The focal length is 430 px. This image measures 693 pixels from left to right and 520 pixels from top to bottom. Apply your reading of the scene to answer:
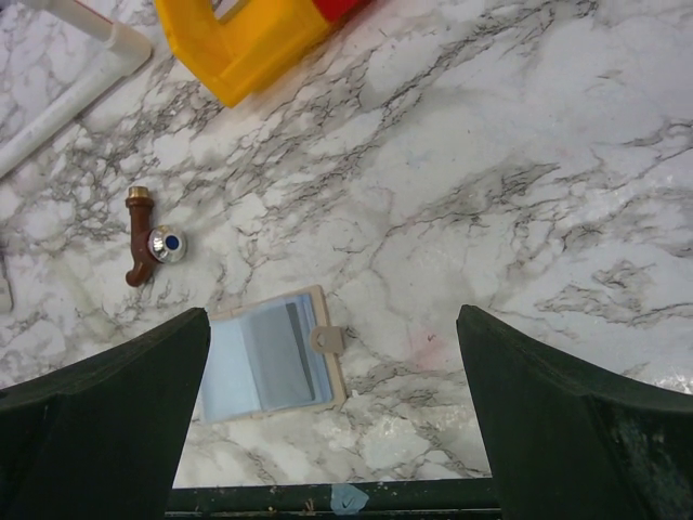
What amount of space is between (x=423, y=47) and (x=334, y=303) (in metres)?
0.226

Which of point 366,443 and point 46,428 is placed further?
point 366,443

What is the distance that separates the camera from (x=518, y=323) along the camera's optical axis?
30.5cm

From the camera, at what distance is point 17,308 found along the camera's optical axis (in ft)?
1.945

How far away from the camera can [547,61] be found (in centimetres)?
30.3

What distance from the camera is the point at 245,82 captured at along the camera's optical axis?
38.4 cm

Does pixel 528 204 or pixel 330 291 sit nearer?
pixel 528 204

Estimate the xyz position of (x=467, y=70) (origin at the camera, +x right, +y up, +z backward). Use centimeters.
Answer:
(9.2, 14.8, -32.8)

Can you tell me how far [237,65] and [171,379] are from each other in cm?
33.5

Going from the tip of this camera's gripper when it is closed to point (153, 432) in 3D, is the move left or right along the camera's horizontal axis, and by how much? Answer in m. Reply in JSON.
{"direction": "left", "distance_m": 0.043}

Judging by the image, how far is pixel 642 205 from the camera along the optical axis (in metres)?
0.274

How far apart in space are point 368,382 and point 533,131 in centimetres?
23.2

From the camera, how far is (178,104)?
1.533 ft

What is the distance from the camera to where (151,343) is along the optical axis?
0.351ft

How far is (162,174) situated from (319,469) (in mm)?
349

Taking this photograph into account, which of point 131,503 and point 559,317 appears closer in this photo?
point 131,503

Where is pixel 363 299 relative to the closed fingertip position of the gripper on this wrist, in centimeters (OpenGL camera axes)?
(1.8, -1.2, -21.0)

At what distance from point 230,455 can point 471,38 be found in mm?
431

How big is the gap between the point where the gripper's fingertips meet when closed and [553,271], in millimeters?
210

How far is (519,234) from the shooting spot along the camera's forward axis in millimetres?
307

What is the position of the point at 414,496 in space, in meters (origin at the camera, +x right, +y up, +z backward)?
(0.052, -0.186, -0.335)

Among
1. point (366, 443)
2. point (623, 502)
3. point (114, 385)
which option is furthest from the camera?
point (366, 443)

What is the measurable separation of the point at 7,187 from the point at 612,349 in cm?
77.7

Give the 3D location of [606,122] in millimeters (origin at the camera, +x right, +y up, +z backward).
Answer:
(174, 94, -285)

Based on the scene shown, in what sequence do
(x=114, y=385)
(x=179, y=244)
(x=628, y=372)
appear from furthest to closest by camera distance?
(x=179, y=244), (x=628, y=372), (x=114, y=385)

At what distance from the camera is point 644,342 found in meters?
0.271

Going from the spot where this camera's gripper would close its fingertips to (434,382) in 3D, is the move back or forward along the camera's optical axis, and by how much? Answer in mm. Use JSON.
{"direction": "forward", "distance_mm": 181}
